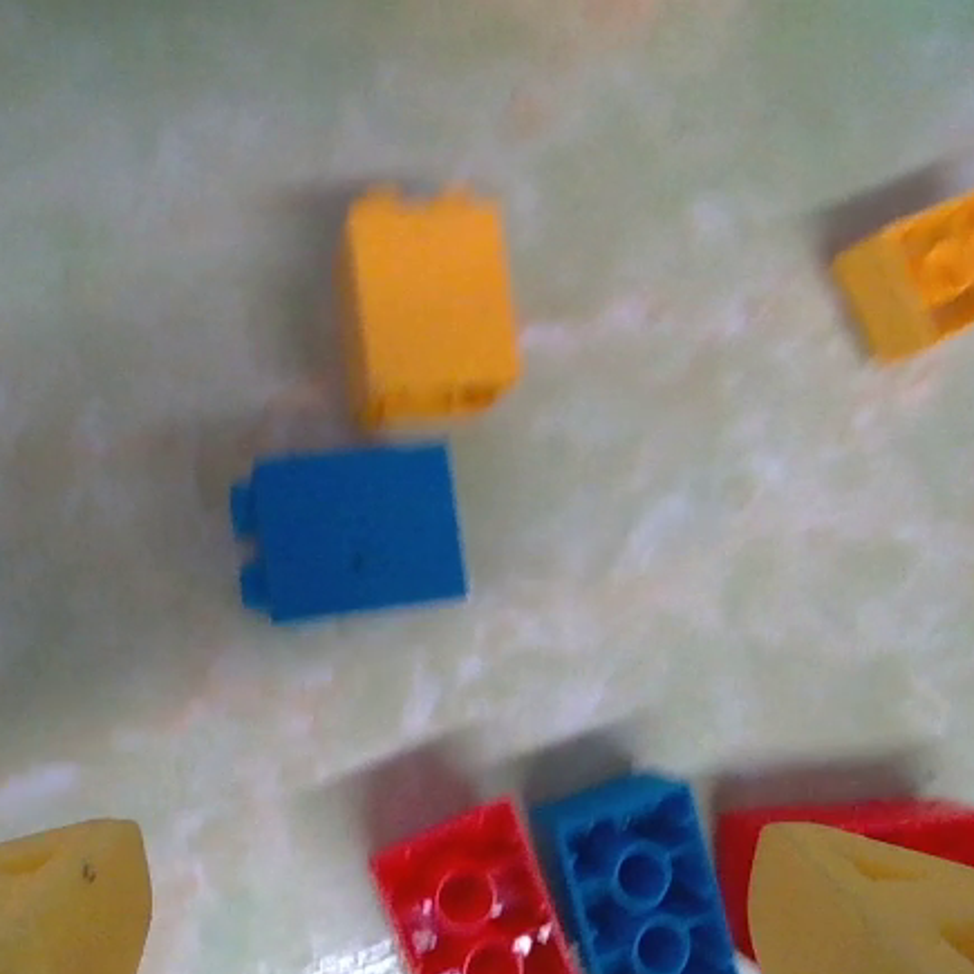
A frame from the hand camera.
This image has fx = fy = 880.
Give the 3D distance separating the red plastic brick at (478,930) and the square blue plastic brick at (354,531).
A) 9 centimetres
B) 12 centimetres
A
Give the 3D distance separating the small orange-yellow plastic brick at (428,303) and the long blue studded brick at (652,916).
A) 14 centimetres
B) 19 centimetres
A
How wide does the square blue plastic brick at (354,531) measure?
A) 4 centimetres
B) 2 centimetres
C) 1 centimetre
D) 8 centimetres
A
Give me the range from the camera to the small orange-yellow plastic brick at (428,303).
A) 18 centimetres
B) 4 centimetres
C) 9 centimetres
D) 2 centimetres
A
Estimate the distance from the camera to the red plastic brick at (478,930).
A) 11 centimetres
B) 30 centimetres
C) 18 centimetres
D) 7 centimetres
C
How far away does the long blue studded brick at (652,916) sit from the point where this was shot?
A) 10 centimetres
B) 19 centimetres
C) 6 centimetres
B
